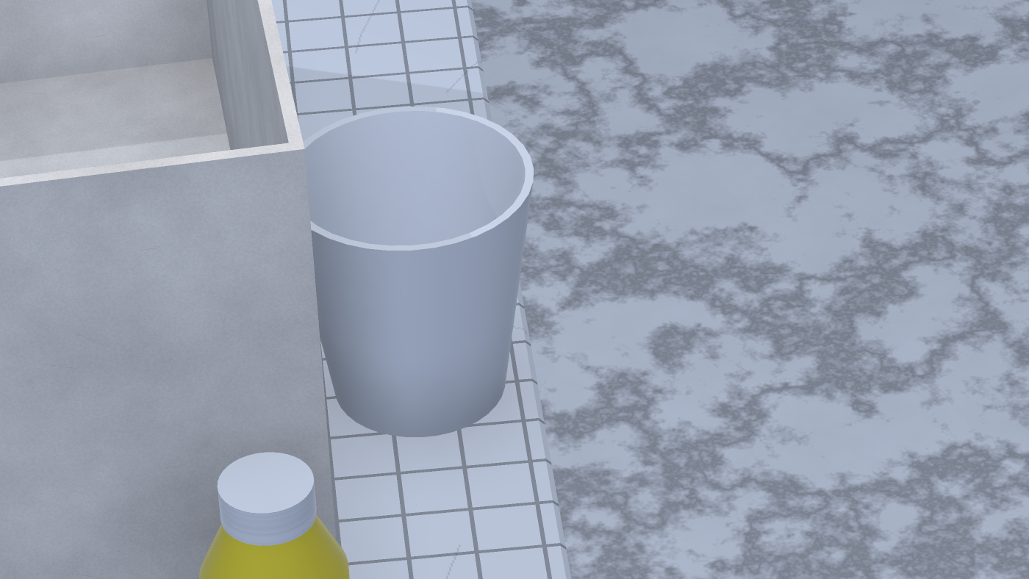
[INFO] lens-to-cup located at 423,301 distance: 4.4 ft
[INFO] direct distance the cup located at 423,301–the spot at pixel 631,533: 4.3 ft
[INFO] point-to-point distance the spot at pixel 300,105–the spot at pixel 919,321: 4.3 ft
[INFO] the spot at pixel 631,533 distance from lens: 8.7 ft
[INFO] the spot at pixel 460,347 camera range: 4.5 ft
